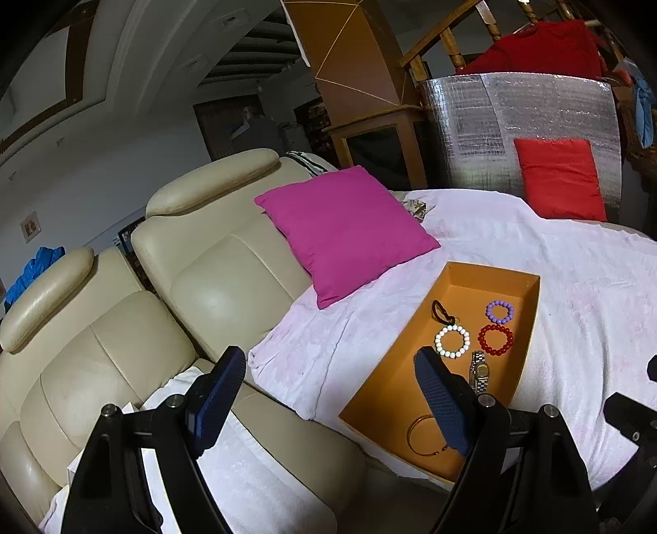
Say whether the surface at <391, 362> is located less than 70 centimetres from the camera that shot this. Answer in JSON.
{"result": true}
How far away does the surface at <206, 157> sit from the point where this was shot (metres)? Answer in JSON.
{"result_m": 3.673}
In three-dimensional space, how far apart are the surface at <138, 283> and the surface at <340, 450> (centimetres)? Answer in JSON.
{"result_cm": 75.6}
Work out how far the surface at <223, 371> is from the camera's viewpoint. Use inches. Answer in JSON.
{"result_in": 3.6}
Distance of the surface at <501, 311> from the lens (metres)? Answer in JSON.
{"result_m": 0.384}
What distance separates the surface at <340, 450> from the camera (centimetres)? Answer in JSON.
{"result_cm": 34.7}
